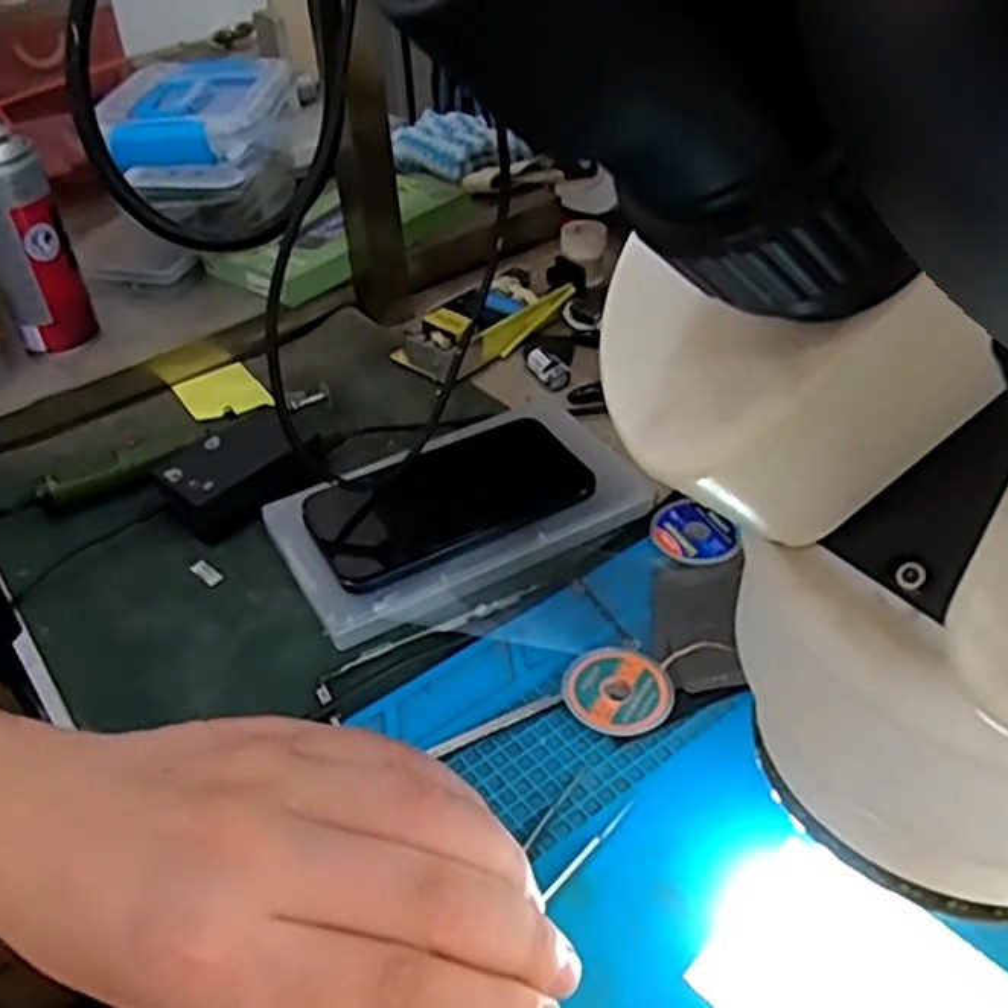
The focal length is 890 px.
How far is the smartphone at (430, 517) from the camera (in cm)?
47.7
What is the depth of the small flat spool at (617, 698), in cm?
39.1
